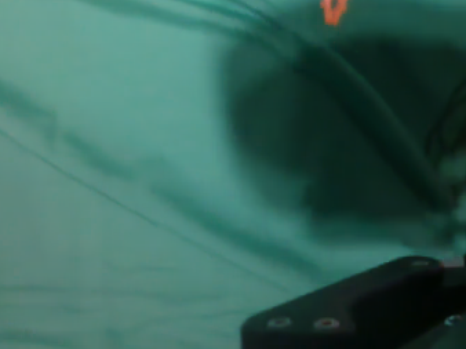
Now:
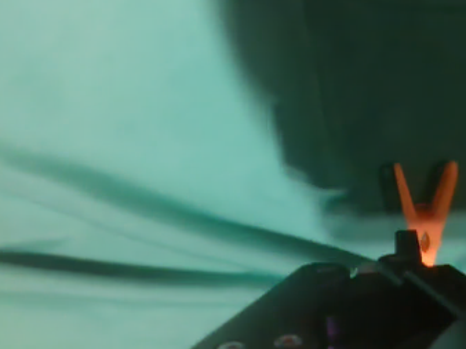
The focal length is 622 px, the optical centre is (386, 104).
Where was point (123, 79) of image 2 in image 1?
out of view
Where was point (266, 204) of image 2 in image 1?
out of view
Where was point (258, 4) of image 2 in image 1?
out of view
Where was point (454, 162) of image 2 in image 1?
out of view
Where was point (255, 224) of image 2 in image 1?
out of view
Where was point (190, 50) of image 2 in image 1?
out of view
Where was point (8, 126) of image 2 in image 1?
out of view
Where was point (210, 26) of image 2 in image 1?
out of view
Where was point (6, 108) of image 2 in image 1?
out of view
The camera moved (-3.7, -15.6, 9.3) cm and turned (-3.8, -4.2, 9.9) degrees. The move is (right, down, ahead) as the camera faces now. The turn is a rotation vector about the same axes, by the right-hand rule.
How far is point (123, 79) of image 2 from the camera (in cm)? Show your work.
In image 1: out of view, so can't triangulate
Estimated depth ≈ 27.3 cm
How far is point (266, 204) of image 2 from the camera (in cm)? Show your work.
In image 1: out of view, so can't triangulate
Estimated depth ≈ 29.8 cm
